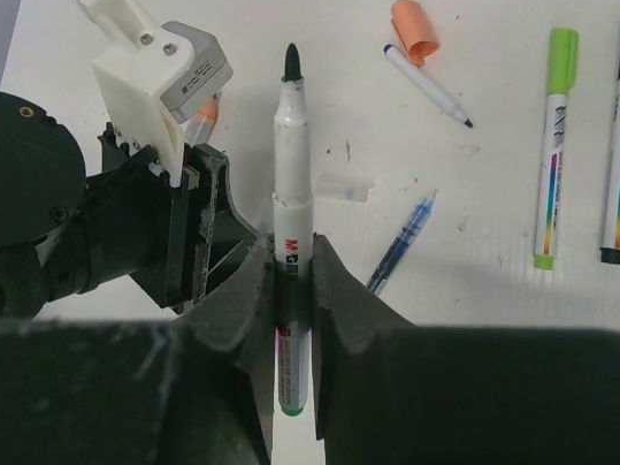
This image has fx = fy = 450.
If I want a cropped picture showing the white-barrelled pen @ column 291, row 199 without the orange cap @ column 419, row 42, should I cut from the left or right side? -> Right
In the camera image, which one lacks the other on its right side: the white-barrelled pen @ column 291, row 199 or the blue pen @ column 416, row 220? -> The blue pen
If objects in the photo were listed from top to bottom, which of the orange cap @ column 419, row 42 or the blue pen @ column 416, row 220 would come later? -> The blue pen
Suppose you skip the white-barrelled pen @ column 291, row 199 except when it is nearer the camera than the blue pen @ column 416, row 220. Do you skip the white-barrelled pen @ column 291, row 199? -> No
